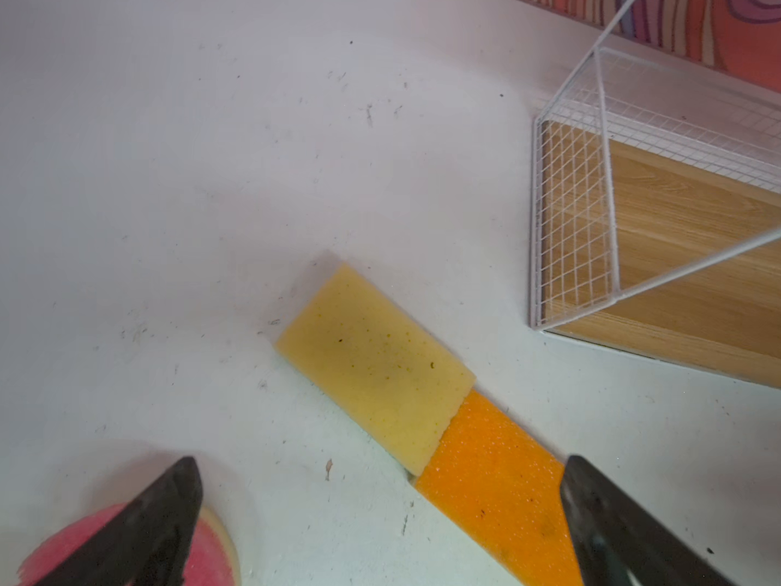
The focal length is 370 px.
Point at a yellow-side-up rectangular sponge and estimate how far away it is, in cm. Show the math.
Pixel: (359, 348)
Endpoints: (308, 304), (446, 427)
Span in the image = √((446 - 308)² + (427 - 304)²) = 185 px
True span ≈ 11.3 cm
Distance = focal length × true span / span in the image = 370 × 11.3 / 185 = 22.6 cm
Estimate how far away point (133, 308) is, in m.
0.233
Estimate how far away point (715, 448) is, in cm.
27.7
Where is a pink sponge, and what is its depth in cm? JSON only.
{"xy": [210, 571], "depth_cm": 16.9}
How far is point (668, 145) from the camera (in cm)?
37.6
